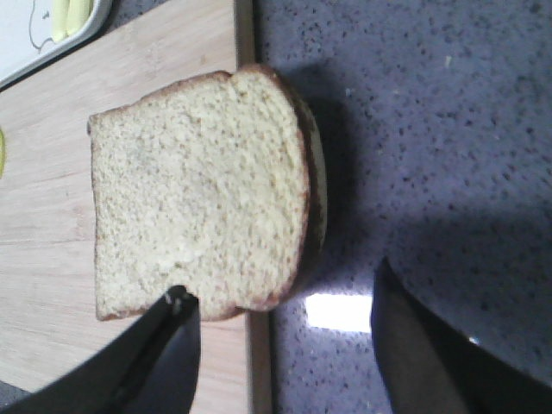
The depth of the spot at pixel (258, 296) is 175mm.
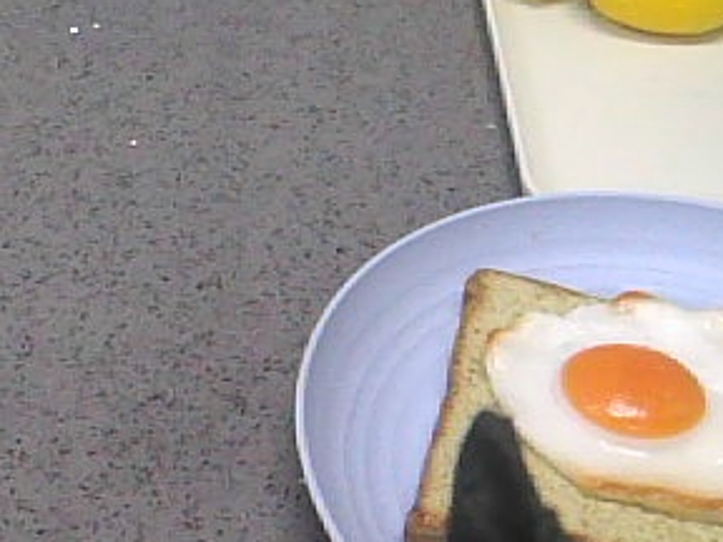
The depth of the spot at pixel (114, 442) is 383mm.
